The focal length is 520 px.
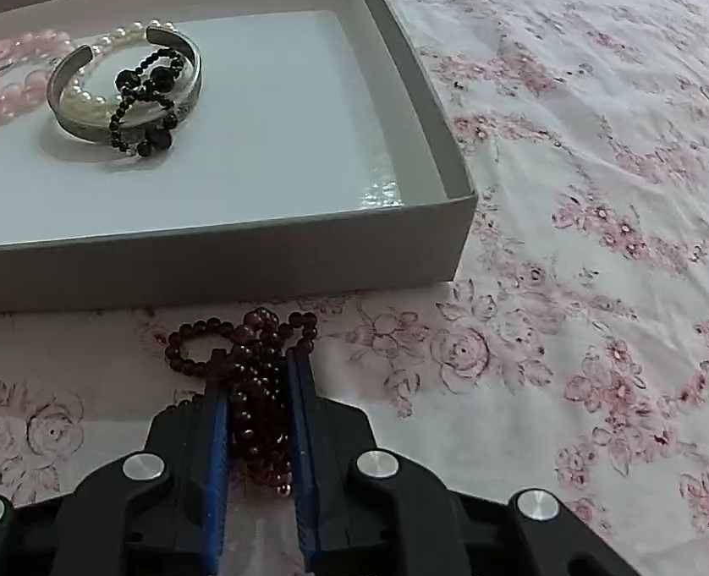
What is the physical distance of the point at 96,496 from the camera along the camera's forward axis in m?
0.064

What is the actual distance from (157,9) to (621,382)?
0.897 ft

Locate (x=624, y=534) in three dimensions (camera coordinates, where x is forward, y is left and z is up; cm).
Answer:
(11.2, -7.2, -6.4)

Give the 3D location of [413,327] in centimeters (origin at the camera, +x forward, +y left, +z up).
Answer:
(14.5, -1.6, -1.1)

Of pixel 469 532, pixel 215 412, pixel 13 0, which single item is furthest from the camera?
pixel 13 0

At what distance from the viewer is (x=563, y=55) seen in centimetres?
23.7

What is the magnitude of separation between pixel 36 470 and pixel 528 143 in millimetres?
200

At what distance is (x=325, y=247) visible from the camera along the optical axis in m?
0.127

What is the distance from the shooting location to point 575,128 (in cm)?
20.1

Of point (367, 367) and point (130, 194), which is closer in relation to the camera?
point (367, 367)

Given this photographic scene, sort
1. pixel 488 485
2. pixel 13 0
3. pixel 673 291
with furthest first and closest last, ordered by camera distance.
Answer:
pixel 13 0 → pixel 673 291 → pixel 488 485

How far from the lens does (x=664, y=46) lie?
0.260 m

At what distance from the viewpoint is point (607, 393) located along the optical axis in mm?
135

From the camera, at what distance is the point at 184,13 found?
0.240m

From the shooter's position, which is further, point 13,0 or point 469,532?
point 13,0

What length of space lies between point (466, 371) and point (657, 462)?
6.4 centimetres

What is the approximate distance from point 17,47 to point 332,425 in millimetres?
260

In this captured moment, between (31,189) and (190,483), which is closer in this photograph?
(190,483)

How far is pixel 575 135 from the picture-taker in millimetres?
198

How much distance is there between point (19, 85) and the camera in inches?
7.50

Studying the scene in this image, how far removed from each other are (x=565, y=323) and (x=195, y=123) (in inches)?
5.94

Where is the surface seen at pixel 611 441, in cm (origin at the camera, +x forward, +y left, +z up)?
(12.7, -7.1, -4.2)

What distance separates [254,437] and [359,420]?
28 millimetres
